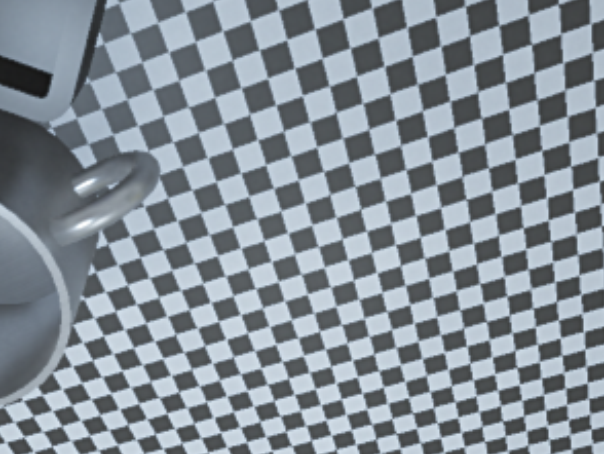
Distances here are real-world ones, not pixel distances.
The spot at (309, 9) and the spot at (574, 432) are 255 millimeters apart.
The spot at (315, 1) and the spot at (551, 409) are 234 millimeters apart.
The spot at (175, 173) and the spot at (290, 177) are 48 millimeters apart.
From the lens, the spot at (175, 173) is about 282 millimeters away.
The camera sees the spot at (247, 401) at a depth of 334 millimeters.
Along the optical axis, the spot at (551, 409) is offset behind the spot at (315, 1) by 95 millimeters.
The z-distance from the camera to the spot at (574, 432) is 367 millimeters.
